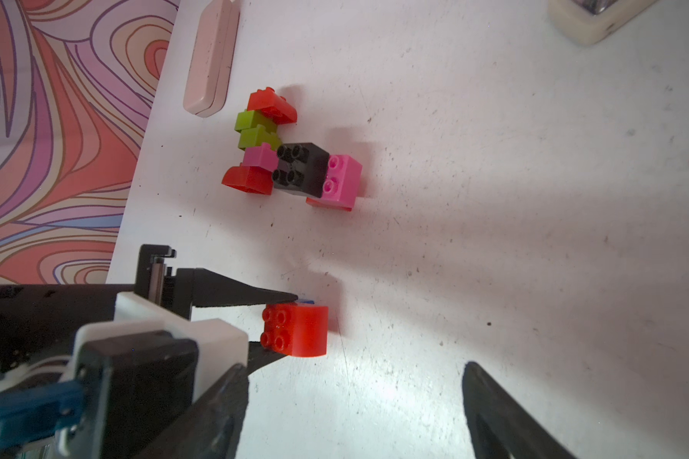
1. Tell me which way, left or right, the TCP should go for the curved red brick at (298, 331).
left
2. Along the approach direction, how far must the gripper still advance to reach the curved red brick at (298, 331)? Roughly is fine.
about 7 centimetres
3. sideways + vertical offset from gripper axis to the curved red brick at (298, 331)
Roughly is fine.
left by 4 centimetres, down by 6 centimetres
